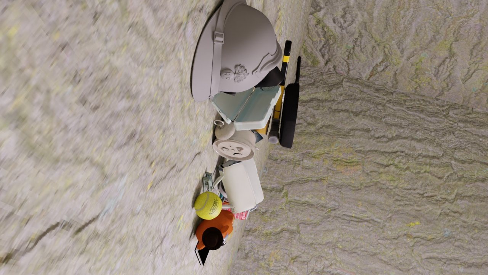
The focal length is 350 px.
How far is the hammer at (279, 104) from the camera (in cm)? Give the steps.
Opposite edges: (286, 40), (272, 144)
Actual span parallel to the image plane ≈ 31.5 cm
Span in pixels = sqrt((286 - 272)^2 + (144 - 40)^2) = 105 px
Distance from the camera = focal length * actual span / span in pixels = 350 * 31.5 / 105 = 105.0 cm
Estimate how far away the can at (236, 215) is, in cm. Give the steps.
Opposite edges: (222, 203), (247, 216)
Actual span parallel to the image plane ≈ 10.0 cm
Span in pixels = sqrt((247 - 222)^2 + (216 - 203)^2) = 28 px
Distance from the camera = focal length * actual span / span in pixels = 350 * 10.0 / 28 = 125.0 cm
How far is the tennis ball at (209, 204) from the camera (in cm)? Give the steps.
Opposite edges: (193, 205), (222, 205)
Actual span parallel to the image plane ≈ 6.8 cm
Span in pixels = 222 - 193 = 29 px
Distance from the camera = focal length * actual span / span in pixels = 350 * 6.8 / 29 = 82.1 cm
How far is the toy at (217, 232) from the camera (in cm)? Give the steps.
Opposite edges: (222, 209), (221, 246)
Actual span parallel to the image plane ≈ 10.0 cm
Span in pixels = sqrt((222 - 221)^2 + (246 - 209)^2) = 37 px
Distance from the camera = focal length * actual span / span in pixels = 350 * 10.0 / 37 = 94.6 cm
